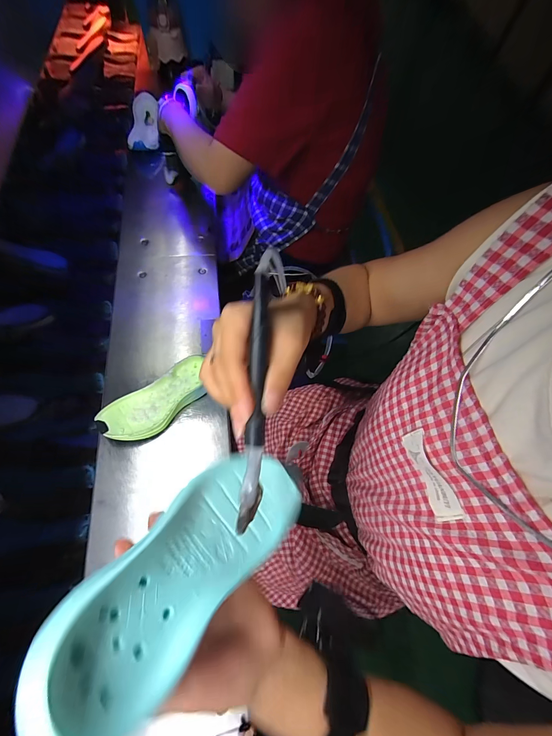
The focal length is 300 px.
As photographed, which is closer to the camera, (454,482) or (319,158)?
(454,482)

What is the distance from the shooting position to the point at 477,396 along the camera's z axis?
0.201 meters

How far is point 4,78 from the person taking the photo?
613 mm

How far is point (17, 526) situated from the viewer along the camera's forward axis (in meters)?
0.468

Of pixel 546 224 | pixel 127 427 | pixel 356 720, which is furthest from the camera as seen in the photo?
pixel 127 427

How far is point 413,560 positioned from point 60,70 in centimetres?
190.7

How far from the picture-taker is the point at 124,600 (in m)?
0.161

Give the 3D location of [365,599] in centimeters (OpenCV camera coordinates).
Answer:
(13.5, 36.0, 45.8)

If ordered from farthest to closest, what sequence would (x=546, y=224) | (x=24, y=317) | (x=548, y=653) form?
(x=24, y=317) > (x=546, y=224) > (x=548, y=653)

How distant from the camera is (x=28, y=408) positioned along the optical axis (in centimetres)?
55.7

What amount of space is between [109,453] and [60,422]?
0.170m

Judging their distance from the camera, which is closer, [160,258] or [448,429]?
[448,429]

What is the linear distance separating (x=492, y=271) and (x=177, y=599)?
11.62 inches

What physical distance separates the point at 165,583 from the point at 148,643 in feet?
0.092

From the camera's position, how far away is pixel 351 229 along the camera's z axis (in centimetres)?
82.2

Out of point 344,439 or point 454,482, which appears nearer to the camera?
point 454,482

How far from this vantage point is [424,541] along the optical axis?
23.1 cm

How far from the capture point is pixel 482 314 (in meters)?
0.215

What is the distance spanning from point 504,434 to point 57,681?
257mm

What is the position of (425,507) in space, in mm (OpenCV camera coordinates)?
(115, 110, 236)

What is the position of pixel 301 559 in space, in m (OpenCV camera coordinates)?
(0.035, 0.290, 0.442)

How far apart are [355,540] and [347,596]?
0.465ft

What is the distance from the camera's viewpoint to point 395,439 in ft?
0.882
